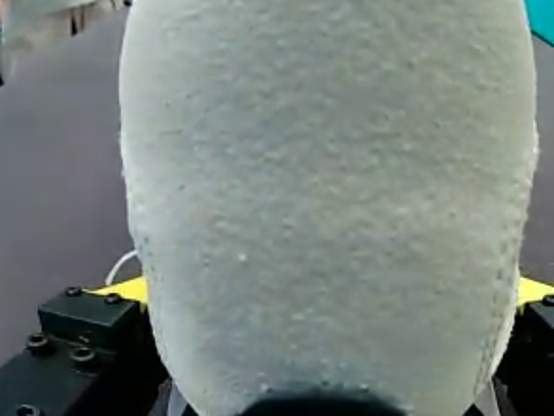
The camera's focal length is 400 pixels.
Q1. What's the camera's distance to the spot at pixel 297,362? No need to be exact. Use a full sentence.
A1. The spot at pixel 297,362 sits 5 centimetres from the camera.

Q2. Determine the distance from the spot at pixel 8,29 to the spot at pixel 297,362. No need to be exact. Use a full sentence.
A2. The spot at pixel 8,29 and the spot at pixel 297,362 sit about 109 centimetres from each other.

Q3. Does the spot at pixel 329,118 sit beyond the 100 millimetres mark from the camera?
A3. No.

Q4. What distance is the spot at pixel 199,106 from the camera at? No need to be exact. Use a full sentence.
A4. The range from the camera to the spot at pixel 199,106 is 5 centimetres.

